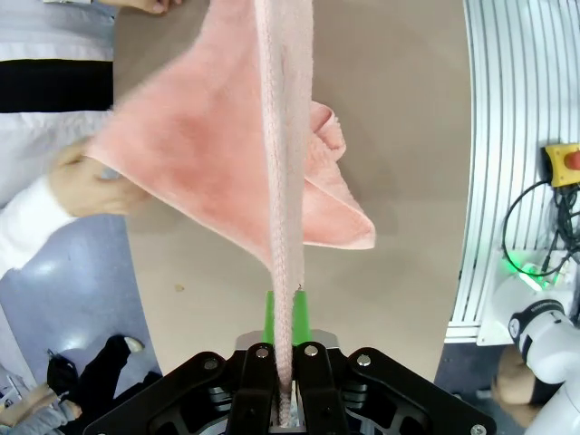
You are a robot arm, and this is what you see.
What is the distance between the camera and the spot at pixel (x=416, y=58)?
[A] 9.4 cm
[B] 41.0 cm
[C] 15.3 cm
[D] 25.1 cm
B
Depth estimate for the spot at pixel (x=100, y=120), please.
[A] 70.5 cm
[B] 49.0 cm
B
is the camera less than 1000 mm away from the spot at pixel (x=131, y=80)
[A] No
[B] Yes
B
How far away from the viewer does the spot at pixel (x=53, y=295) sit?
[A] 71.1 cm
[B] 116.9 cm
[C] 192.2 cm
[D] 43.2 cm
C
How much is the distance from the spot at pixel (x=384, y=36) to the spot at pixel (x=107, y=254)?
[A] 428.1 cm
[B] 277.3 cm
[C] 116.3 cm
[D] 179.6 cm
D
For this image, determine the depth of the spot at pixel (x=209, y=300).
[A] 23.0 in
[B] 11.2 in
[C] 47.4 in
A
